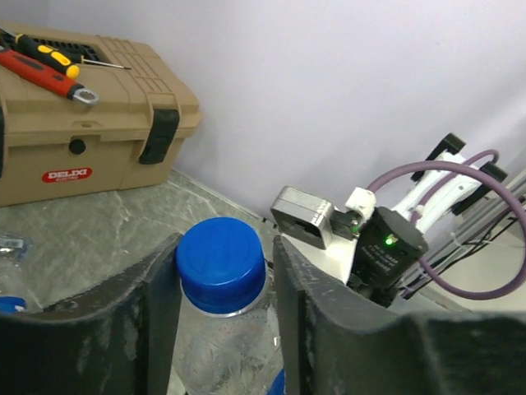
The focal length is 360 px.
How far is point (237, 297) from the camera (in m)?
0.121
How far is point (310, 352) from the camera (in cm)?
7.7
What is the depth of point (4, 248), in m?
0.474
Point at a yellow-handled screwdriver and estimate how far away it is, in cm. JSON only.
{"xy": [43, 53], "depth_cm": 48.2}
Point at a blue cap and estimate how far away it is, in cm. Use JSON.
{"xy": [222, 265], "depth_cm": 11.8}
